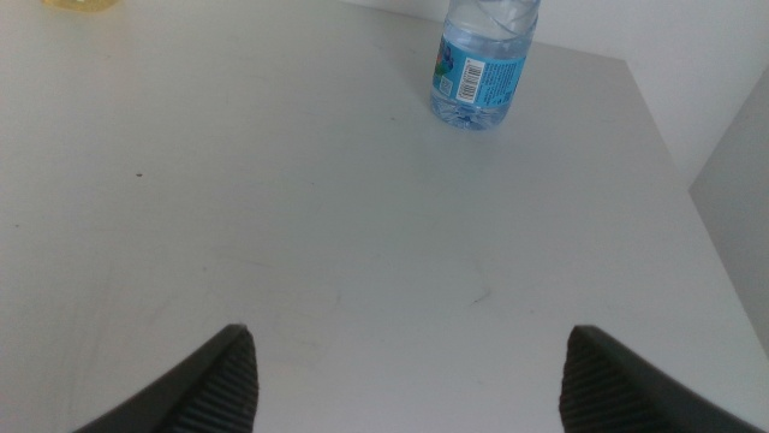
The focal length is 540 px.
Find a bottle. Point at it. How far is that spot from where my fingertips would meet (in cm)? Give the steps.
Where the fingertips would meet: pixel (414, 360), depth ~ 11.9 cm
Bottle: pixel (489, 25), depth ~ 37.7 cm
Forward = object depth - fingertip depth = 37.7 - 11.9 = 25.8 cm
Right of the fingertips ~ 6.6 cm
Down from the fingertips ~ -16.2 cm
Total distance = sqrt(forward**2 + right**2 + down**2) = sqrt(25.8**2 + 6.6**2 + (-16.2)**2) = 31.2 cm
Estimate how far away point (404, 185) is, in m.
0.364
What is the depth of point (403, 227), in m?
0.332
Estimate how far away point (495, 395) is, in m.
0.257
